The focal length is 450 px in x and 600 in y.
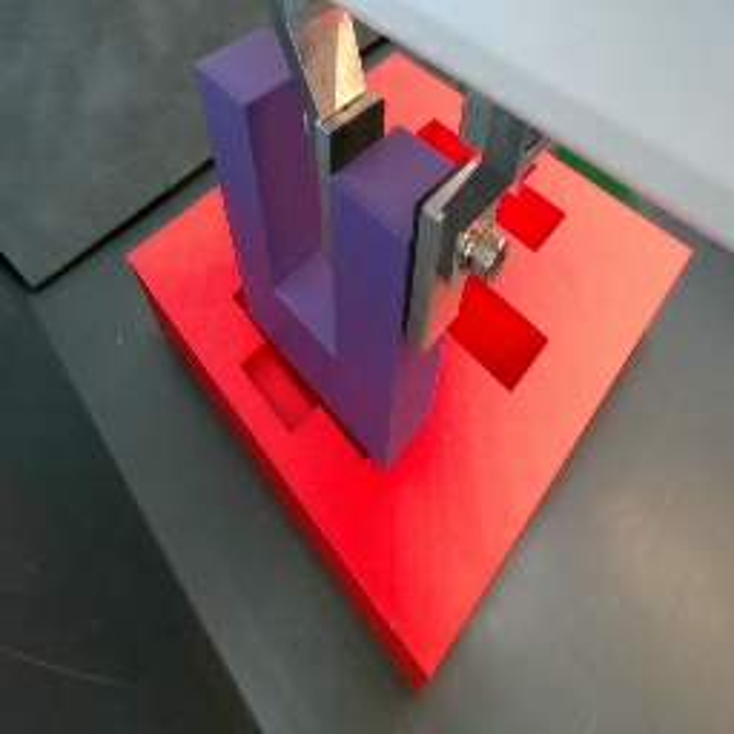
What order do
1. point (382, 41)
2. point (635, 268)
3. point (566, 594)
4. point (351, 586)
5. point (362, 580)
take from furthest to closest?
point (382, 41), point (635, 268), point (566, 594), point (351, 586), point (362, 580)

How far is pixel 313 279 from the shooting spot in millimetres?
211

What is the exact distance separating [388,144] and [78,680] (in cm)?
16.1

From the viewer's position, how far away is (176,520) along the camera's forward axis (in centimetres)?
24.5

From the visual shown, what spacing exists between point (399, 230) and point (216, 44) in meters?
0.323

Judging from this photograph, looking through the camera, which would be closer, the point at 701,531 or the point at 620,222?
the point at 701,531

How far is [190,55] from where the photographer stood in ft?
1.165

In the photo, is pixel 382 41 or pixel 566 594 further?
pixel 382 41

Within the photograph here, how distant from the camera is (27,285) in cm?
32.3

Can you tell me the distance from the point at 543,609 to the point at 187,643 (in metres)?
0.170

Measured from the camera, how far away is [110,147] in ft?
1.088

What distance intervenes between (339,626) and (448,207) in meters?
0.167

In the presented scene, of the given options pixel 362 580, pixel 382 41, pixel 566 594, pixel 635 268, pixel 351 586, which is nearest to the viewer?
pixel 362 580

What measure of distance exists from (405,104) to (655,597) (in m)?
0.270

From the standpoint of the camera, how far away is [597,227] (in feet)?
0.847

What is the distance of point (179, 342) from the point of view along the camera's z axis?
10.10 inches

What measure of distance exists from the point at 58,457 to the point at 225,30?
289 mm

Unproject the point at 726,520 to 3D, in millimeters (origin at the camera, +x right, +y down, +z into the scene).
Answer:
(197, 60, 237)

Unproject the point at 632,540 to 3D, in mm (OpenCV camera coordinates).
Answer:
(144, 67, 234)

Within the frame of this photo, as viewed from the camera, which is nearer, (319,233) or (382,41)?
(319,233)

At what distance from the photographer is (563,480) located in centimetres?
24.9

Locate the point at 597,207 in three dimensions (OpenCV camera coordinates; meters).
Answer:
(0.143, -0.073, 0.266)

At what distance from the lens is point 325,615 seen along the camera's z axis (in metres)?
0.222
